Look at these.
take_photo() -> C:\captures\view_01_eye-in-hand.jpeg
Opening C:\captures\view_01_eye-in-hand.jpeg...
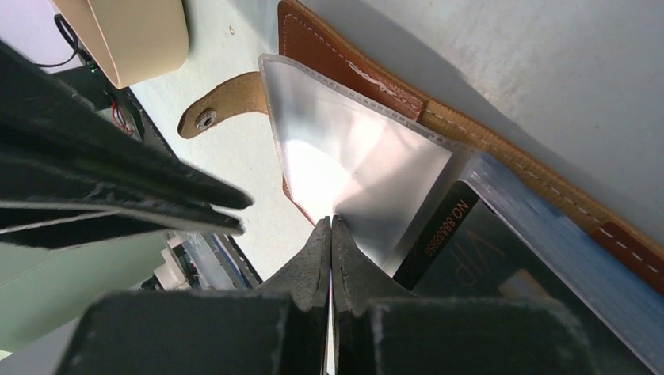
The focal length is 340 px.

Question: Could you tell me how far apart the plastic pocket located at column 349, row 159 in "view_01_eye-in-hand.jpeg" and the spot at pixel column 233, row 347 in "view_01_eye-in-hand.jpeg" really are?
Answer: 0.094 metres

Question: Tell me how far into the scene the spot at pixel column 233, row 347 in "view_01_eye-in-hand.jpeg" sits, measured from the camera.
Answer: 0.030 metres

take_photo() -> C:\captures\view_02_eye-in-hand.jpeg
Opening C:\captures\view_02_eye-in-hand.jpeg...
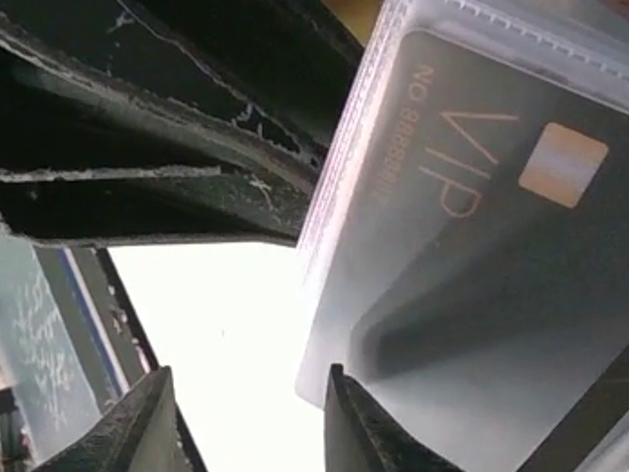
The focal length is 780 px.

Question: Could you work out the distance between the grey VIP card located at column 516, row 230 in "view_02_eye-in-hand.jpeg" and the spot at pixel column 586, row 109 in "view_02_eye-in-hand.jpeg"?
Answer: 0.021 metres

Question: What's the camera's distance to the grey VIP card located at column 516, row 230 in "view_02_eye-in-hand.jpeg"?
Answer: 0.119 metres

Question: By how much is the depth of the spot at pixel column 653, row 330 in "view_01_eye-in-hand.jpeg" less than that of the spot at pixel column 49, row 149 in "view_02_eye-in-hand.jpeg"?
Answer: 0.076 metres

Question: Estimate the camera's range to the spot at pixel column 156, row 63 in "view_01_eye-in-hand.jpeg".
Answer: 0.186 metres

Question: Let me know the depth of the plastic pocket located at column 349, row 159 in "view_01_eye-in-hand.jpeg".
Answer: 0.119 metres

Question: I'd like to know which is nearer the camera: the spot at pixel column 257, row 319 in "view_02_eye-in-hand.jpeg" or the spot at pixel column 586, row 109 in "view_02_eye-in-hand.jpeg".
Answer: the spot at pixel column 586, row 109 in "view_02_eye-in-hand.jpeg"

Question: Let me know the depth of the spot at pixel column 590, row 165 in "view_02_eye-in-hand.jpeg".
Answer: 0.111 metres

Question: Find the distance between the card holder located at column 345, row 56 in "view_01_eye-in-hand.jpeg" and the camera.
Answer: 0.099 metres

